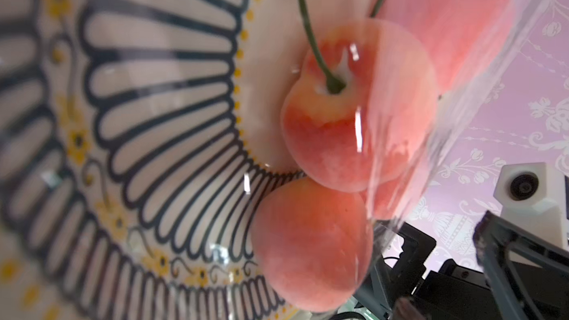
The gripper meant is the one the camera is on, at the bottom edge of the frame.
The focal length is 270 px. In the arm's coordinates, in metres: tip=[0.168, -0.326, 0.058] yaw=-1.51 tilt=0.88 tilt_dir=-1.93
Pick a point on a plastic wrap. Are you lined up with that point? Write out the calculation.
Plastic wrap: pixel (113, 125)
Going straight down, the gripper lands at: (273, 293)
Error right in the picture ≈ -0.016 m
Error up in the picture ≈ 0.070 m
Picture right, in the arm's axes = (cos(yaw), sin(yaw)) = (cos(-1.51), sin(-1.51)) = (0.061, -0.998)
Picture up, in the arm's axes = (-sin(yaw), cos(yaw)) = (0.998, 0.061)
Move = error right × picture right + error up × picture up = -0.016 × (0.061, -0.998) + 0.070 × (0.998, 0.061) = (0.069, 0.020) m
Goal = tip + move = (0.168, -0.326) + (0.069, 0.020) = (0.237, -0.306) m
Distance to move = √(0.069² + 0.020²) = 0.072 m
Lined up (within 0.02 m)? 0.072 ≥ 0.02, so no
